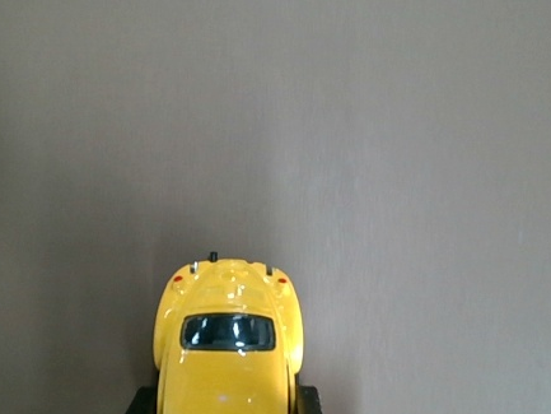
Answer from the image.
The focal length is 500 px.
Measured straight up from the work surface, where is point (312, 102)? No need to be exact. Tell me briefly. It's 0cm up.
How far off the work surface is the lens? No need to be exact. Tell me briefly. It's 17cm up.
